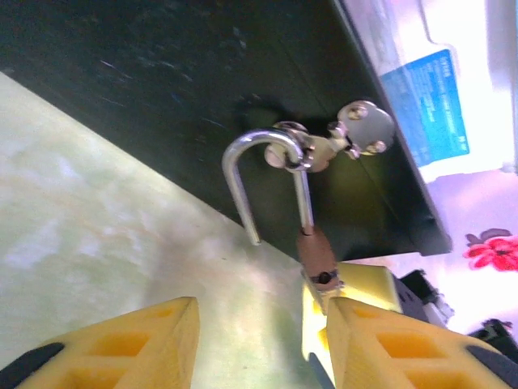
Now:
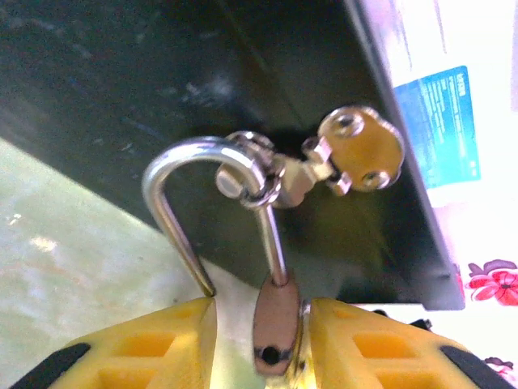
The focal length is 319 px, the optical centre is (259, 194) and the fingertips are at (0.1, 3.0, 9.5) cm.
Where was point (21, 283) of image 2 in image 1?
[127, 239]
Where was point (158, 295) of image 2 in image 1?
[210, 253]
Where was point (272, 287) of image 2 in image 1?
[304, 237]
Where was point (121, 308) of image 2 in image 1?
[188, 262]
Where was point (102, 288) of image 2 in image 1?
[174, 247]
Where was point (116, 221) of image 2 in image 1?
[179, 197]
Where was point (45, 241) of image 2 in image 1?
[137, 212]
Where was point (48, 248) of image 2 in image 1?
[140, 217]
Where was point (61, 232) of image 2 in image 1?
[146, 205]
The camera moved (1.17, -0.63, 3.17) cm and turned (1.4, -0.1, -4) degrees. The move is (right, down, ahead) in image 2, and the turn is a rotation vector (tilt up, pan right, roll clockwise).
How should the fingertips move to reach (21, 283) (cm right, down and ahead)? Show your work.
Match in image 1: (127, 239)
Lens distortion: small
With the camera's turn undone = (127, 239) rotated by (-1.4, 0.1, 4) degrees = (124, 238)
Shift in x = 124 - 21 = 103 px
Pixels from centre = 124 - 259 = -135 px
Depth = (focal length · move right - pixels from centre · move ahead) / shift = (319 · 1.17 - (-135) · 3.17) / 103 = (373.23 - (-427.95)) / 103 = 801.18 / 103 = 7.8 cm
Right of the camera = (x - centre x) · depth / focal length = (21 - 259) · 7.8 / 319 = -5.8 cm
Down from the camera = (y - centre y) · depth / focal length = (283 - 194) · 7.8 / 319 = 2.2 cm
From the fingertips = (right, down, depth) - fingertips = (-5.8, 2.2, 7.8) - (0.1, 3.0, 9.5) = (-5.9, -0.8, -1.7) cm
Between the fingers? no
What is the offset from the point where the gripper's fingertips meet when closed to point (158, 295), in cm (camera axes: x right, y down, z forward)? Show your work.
Match in image 1: (210, 253)
Lens distortion: small
With the camera's turn undone = (210, 253) rotated by (-1.4, 0.1, 4) degrees = (206, 258)
Shift in x = 206 - 158 = 48 px
Pixels from centre = 206 - 259 = -53 px
Depth = (focal length · move right - pixels from centre · move ahead) / shift = (319 · 1.17 - (-53) · 3.17) / 48 = (373.23 - (-168.01)) / 48 = 541.24 / 48 = 11.3 cm
Right of the camera = (x - centre x) · depth / focal length = (158 - 259) · 11.3 / 319 = -3.6 cm
Down from the camera = (y - centre y) · depth / focal length = (295 - 194) · 11.3 / 319 = 3.6 cm
From the fingertips = (right, down, depth) - fingertips = (-3.6, 3.6, 11.3) - (0.1, 3.0, 9.5) = (-3.7, 0.6, 1.8) cm
Between the fingers? maybe
